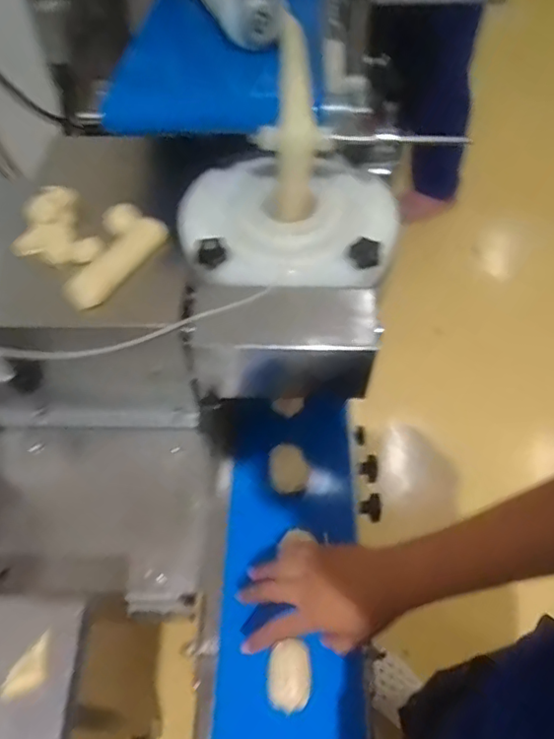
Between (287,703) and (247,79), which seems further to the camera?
(247,79)

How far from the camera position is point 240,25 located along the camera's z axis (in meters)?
0.718

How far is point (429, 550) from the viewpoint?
18.54 inches

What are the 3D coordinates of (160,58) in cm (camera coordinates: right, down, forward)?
(-16.0, -42.6, 78.7)

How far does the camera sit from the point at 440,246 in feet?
7.113

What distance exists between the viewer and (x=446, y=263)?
2.198 m

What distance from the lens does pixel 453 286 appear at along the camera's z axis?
2272 mm

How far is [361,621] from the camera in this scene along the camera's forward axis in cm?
49.6

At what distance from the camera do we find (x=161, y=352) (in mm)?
672

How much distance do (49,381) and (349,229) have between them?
438 mm

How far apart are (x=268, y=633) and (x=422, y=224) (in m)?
1.891

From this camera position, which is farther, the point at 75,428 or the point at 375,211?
the point at 75,428

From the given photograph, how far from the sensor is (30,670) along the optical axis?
16.46 inches

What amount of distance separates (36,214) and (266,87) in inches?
12.21

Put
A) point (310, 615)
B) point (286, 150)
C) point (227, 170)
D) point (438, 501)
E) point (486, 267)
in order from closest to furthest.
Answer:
1. point (310, 615)
2. point (286, 150)
3. point (227, 170)
4. point (438, 501)
5. point (486, 267)

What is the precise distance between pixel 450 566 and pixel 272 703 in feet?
0.813

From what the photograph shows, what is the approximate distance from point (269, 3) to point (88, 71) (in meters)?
0.384

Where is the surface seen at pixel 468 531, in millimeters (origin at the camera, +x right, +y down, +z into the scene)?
(152, 129, 456)

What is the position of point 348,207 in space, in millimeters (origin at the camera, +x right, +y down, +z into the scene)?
(89, -202, 715)

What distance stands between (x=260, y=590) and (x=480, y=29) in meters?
1.707

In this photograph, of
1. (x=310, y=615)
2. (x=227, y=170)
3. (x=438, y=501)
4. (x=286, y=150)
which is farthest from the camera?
(x=438, y=501)

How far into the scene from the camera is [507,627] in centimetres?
109.4

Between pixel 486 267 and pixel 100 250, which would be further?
pixel 486 267
